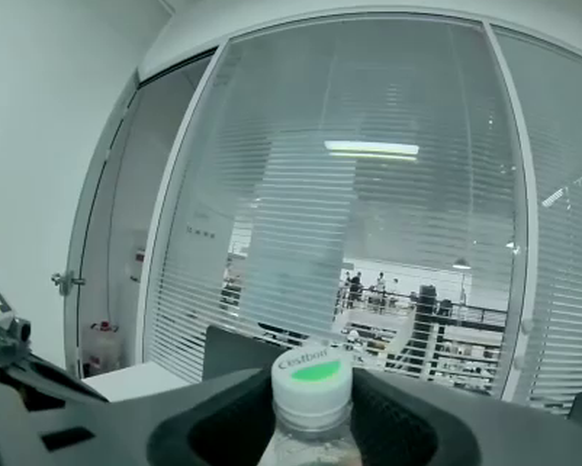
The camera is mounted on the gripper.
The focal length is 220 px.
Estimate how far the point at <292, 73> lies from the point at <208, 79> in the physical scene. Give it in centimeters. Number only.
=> 46.3
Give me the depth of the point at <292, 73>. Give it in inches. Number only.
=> 31.5
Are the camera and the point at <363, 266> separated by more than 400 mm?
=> yes
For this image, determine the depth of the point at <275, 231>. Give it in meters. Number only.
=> 0.696
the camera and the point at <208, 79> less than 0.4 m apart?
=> no
